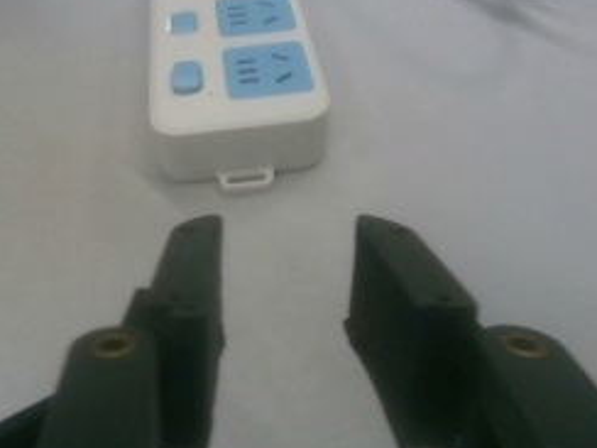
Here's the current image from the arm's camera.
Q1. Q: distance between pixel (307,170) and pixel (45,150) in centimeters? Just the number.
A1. 11.8

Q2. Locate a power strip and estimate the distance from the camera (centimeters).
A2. (238,57), 22.3 centimetres

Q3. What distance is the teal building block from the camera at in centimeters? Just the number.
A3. no teal building block in this image

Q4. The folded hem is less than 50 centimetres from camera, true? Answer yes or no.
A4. folded hem not found

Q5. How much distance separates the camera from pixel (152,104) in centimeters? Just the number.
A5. 20.7

